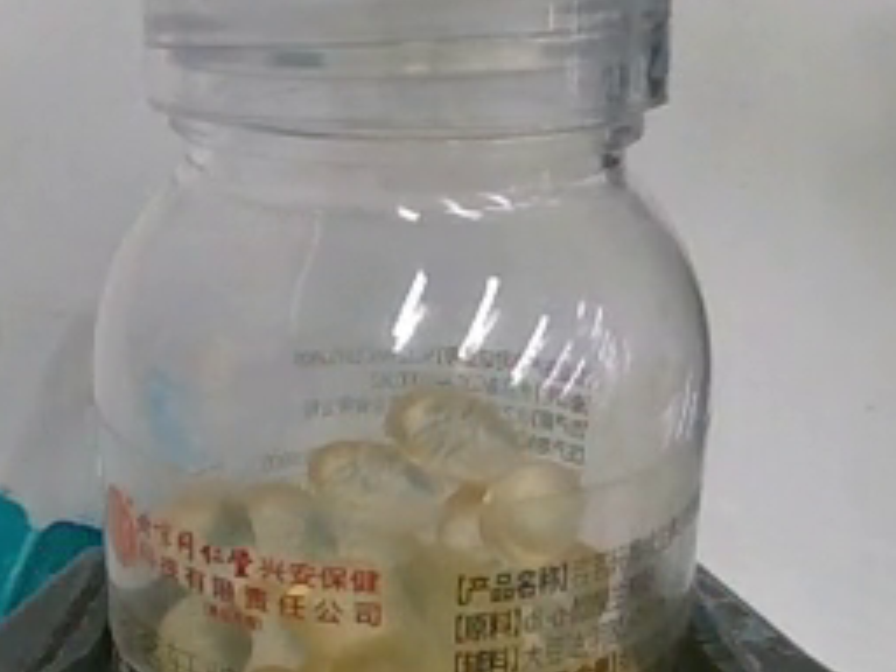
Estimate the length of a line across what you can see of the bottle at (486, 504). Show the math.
True size ≈ 4.6 cm
Edges: (106, 504), (694, 504)
Apparent size = 694 − 106 = 588 px
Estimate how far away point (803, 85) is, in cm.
35.3
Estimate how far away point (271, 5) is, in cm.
8.7
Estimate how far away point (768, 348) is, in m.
0.32
